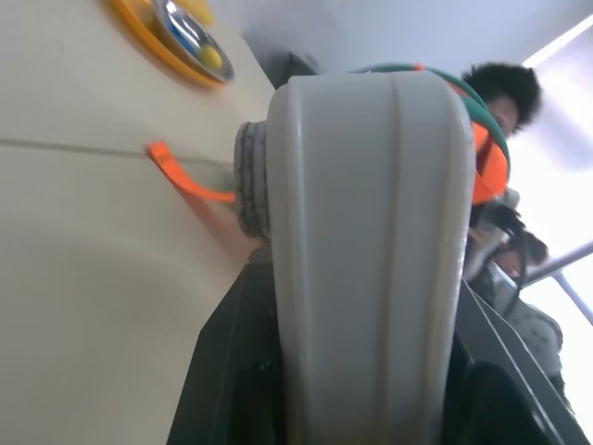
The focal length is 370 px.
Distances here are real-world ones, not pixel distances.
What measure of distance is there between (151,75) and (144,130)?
0.086 meters

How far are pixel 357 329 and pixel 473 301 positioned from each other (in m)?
0.026

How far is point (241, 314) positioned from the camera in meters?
0.063

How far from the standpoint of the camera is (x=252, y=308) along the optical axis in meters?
0.064

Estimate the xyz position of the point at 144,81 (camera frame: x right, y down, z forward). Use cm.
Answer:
(-13.8, -12.9, 32.7)

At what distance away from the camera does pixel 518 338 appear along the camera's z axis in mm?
60

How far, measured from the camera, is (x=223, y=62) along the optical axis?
1.503ft

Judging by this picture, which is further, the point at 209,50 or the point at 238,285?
the point at 209,50

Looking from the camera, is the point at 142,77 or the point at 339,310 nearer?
the point at 339,310

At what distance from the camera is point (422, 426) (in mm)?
57

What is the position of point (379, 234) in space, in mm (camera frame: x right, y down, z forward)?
(13, 2, 56)

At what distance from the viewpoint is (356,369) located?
57 millimetres

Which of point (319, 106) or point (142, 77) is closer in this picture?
point (319, 106)

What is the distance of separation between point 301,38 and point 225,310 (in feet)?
3.183

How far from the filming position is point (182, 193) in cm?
28.9

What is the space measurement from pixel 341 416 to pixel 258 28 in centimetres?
86.6

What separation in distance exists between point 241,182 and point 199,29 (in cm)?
46.3

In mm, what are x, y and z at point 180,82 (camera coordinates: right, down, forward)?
(-122, -149, 382)

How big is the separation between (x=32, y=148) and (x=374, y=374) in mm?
232

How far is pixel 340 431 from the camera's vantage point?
0.058 metres

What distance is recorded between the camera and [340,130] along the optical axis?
0.055 metres
